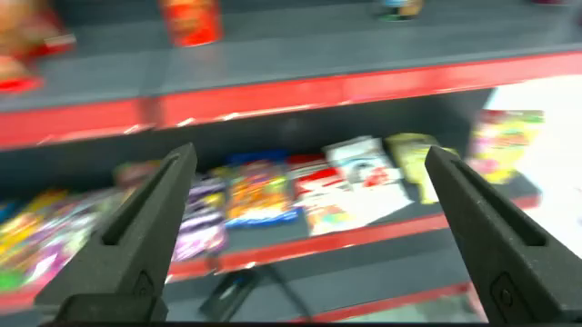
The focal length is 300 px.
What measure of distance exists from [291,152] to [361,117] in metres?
0.225

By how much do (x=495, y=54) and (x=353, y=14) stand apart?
0.272 meters

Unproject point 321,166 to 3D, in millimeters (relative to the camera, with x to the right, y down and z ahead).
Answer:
(83, -11, 789)

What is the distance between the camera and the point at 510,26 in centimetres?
51.4

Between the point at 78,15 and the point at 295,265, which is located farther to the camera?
the point at 295,265

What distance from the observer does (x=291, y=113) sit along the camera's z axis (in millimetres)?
785

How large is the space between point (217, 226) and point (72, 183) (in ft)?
1.574

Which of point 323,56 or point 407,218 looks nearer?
point 323,56

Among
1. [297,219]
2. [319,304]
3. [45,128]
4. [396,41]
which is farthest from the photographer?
[319,304]

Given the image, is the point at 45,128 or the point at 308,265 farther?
the point at 308,265

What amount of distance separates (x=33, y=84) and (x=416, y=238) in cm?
113.3

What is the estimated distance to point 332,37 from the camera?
500 millimetres

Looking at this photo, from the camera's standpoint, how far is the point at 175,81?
40.6 centimetres

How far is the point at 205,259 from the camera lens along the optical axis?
2.148 ft

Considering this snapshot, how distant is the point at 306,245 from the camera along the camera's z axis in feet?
2.271

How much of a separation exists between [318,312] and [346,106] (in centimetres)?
65.0

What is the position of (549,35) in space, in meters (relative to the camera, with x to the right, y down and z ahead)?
(0.424, -0.222, 0.477)

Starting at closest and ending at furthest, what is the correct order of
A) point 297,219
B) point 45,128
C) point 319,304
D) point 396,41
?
point 45,128, point 396,41, point 297,219, point 319,304

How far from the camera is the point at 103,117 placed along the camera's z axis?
0.384 metres

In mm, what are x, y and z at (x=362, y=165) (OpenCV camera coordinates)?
(188, -13, 771)

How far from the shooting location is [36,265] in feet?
2.190

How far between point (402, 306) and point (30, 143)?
3.605 feet

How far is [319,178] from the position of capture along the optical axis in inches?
29.62
